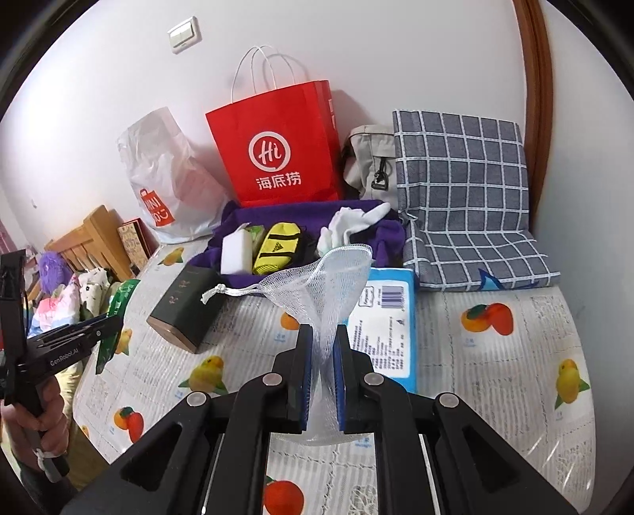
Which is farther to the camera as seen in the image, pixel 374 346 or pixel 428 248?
pixel 428 248

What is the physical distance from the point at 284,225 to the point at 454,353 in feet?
1.149

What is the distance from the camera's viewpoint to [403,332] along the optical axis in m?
0.227

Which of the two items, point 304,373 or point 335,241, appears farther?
point 335,241

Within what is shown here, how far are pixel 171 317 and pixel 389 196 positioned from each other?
1.373 feet

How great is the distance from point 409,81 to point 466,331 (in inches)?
19.19

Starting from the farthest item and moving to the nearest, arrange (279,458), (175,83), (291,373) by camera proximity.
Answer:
1. (175,83)
2. (279,458)
3. (291,373)

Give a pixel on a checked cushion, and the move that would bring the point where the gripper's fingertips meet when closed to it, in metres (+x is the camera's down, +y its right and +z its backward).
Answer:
(464, 198), offset (-0.158, 0.243, -0.226)

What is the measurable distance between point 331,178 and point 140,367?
19.30 inches

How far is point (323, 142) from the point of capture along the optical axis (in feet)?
1.309

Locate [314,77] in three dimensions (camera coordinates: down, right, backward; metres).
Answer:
(-0.409, -0.015, -0.402)

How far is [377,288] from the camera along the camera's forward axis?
0.271 metres

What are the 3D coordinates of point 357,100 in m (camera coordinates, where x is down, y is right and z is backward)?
(-0.363, 0.076, -0.429)

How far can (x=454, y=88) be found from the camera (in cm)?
36.0

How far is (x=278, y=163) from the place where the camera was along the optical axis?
17.12 inches

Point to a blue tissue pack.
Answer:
(382, 329)

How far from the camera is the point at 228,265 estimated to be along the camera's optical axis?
0.385 m

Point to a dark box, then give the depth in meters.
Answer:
(186, 305), 0.303 meters

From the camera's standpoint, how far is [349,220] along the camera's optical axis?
399mm

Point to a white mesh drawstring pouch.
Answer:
(329, 273)

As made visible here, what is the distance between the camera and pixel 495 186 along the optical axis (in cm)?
33.6
